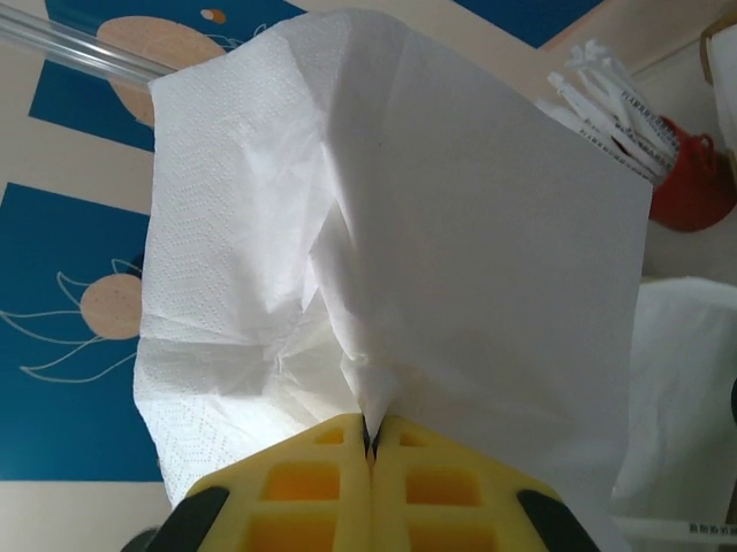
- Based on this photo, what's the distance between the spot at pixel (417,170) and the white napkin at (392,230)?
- About 20 millimeters
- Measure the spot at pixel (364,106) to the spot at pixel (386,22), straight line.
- About 26 millimeters
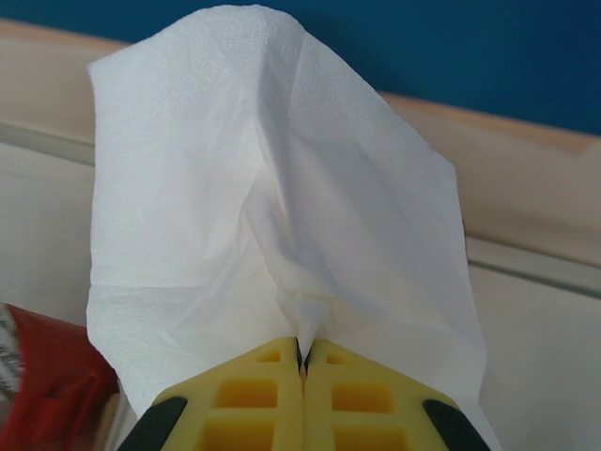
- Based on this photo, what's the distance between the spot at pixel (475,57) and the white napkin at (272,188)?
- About 136 millimeters
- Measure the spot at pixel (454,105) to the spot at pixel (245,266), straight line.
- About 163 millimeters
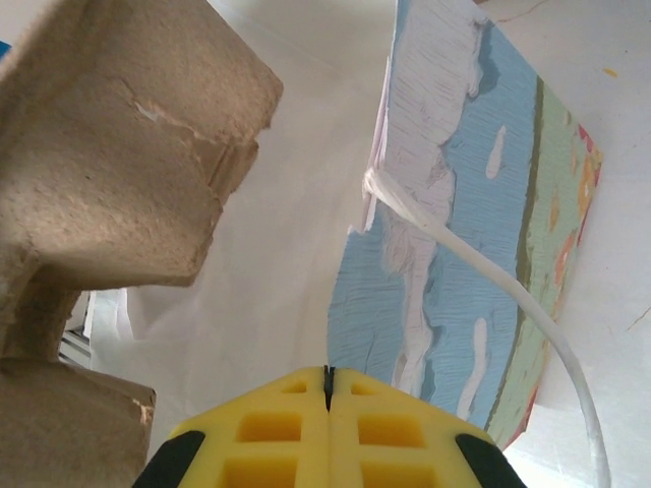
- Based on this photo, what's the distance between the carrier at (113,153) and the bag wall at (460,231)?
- About 118 millimeters
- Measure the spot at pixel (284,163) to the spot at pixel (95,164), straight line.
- About 378 millimeters
